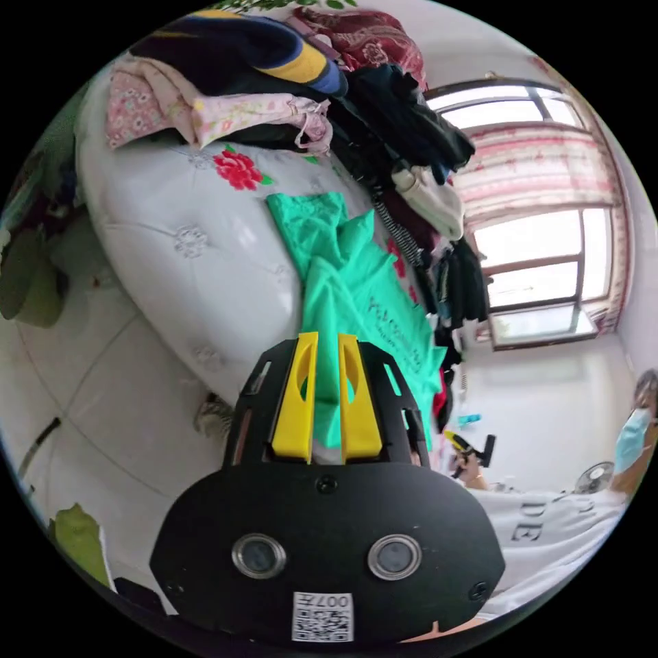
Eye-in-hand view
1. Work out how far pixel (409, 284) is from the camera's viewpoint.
67.8 centimeters
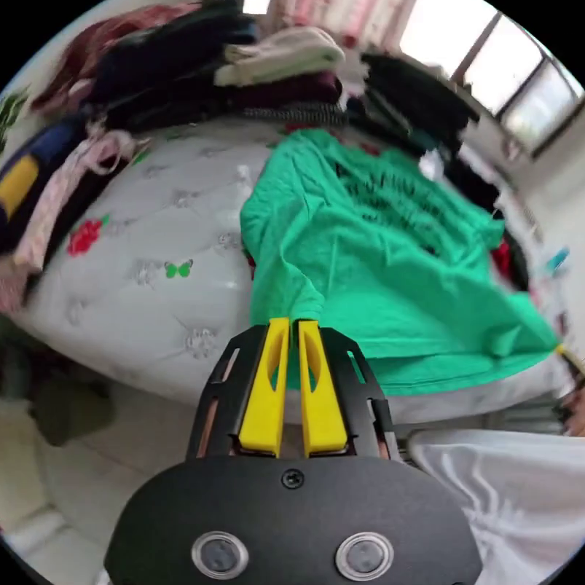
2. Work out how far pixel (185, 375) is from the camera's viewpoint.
19.5 centimeters
